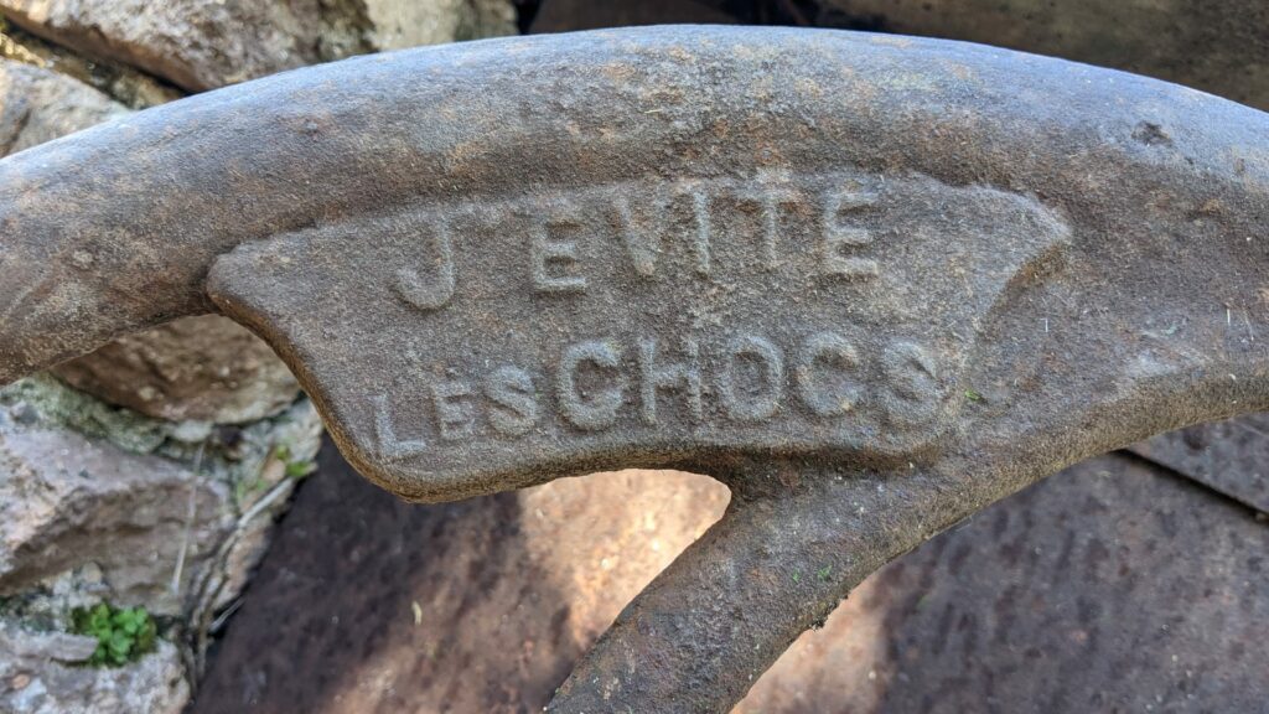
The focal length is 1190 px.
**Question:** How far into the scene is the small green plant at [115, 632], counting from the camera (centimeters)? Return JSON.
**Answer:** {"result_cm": 36.6}

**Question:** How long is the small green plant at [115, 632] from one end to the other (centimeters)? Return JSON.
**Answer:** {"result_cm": 2.7}

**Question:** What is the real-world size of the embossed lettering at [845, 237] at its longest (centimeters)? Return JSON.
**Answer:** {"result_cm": 2.0}

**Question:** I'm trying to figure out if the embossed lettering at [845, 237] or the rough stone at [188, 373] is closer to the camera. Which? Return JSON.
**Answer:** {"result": "embossed lettering"}

